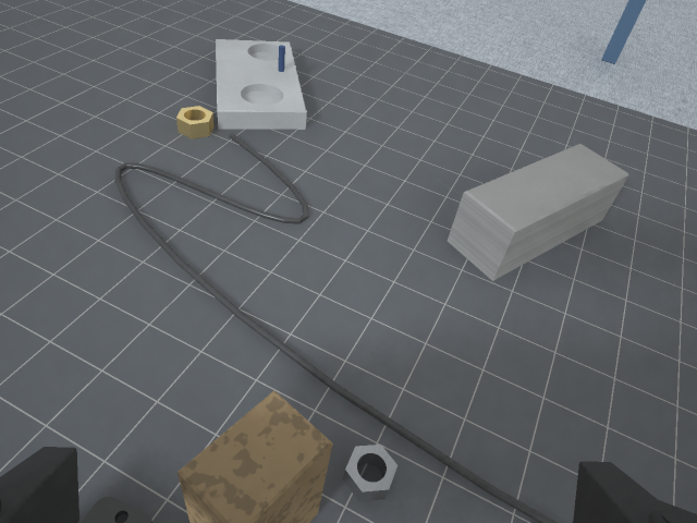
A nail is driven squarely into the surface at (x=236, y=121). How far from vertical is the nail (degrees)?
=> 90 deg
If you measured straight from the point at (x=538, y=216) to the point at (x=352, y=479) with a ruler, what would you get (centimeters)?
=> 15 centimetres
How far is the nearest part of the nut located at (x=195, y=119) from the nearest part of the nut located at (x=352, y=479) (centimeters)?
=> 22 centimetres
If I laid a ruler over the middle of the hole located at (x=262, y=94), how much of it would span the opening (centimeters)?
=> 3 centimetres
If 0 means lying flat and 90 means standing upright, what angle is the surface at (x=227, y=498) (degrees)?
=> 0 deg
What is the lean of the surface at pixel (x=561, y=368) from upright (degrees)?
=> 90 deg
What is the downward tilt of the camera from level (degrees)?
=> 45 deg
